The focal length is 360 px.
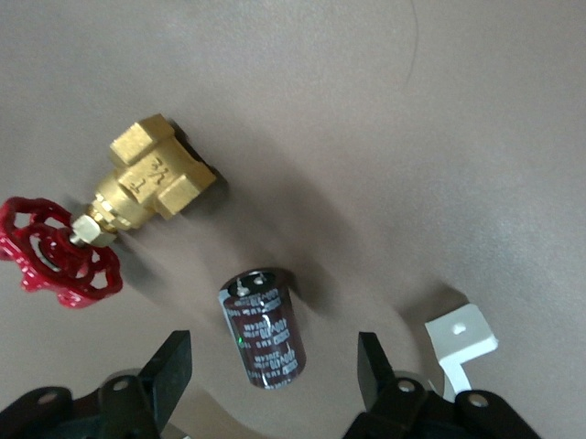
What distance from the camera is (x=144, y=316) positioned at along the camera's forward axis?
181 mm

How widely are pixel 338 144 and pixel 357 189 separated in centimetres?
2.1

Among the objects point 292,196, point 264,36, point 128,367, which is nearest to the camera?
point 264,36

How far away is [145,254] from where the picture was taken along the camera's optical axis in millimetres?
168

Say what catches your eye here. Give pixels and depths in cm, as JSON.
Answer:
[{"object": "dark red electrolytic capacitor", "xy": [264, 330], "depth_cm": 14.7}, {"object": "red handwheel", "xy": [55, 261], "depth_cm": 13.1}, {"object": "brass valve", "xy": [157, 178], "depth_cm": 13.1}]

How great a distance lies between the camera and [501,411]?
9.7 centimetres

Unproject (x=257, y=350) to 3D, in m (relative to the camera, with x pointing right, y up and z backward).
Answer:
(-0.016, -0.054, -0.150)

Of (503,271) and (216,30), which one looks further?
(503,271)

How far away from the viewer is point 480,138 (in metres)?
0.14

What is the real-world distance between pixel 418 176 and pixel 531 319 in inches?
3.68

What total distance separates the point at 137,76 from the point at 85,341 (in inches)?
5.52

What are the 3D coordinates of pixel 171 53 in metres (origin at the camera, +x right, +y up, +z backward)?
(-0.048, 0.066, -0.137)

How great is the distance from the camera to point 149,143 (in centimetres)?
12.7

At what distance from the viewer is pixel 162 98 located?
14.3cm

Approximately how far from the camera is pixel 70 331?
0.611ft

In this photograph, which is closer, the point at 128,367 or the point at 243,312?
the point at 243,312

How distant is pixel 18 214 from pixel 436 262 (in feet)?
0.61

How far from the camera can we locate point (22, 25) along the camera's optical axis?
5.34 inches
